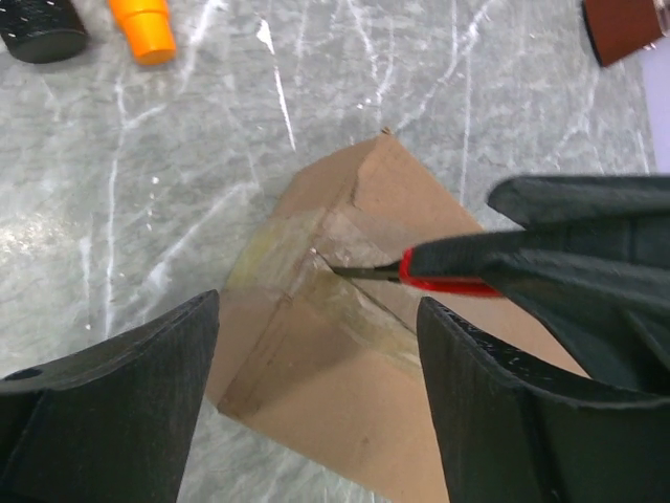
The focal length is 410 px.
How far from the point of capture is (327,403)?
0.624 ft

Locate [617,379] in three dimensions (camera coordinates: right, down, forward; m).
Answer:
(0.085, 0.038, 0.121)

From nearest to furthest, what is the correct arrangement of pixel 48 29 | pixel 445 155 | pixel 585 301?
pixel 585 301 → pixel 48 29 → pixel 445 155

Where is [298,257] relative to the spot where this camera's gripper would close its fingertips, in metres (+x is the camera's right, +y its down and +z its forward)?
(-0.011, -0.016, 0.046)

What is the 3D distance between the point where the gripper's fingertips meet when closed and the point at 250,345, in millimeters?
49

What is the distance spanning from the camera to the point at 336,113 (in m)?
0.326

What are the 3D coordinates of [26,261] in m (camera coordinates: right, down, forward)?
(-0.167, 0.004, 0.221)

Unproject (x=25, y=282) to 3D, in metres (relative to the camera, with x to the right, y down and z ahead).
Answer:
(-0.167, 0.015, 0.220)

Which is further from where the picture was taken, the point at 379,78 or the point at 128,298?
the point at 379,78

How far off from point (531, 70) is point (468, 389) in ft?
1.575

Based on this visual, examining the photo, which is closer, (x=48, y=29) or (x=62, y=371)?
(x=62, y=371)

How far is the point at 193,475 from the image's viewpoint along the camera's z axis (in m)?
0.260

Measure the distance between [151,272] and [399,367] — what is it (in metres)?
0.159

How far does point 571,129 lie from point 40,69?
0.531m

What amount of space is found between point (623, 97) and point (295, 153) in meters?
0.528

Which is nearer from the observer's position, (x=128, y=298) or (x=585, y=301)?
(x=585, y=301)

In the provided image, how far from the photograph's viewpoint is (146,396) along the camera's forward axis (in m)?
0.092

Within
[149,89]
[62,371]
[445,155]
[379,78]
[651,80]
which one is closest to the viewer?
[62,371]

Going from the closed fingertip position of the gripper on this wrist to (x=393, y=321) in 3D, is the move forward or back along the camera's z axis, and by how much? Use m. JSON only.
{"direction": "forward", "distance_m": 0.060}

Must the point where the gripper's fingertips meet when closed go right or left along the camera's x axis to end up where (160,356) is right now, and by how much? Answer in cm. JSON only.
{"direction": "left", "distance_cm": 3.6}

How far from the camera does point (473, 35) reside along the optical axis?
0.413 meters

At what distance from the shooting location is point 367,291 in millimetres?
204

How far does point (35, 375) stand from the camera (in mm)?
74

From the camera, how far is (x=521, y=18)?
17.93 inches

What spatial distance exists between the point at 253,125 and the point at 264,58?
0.052 metres

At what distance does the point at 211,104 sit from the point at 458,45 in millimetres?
262

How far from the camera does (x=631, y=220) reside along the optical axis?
0.110 meters
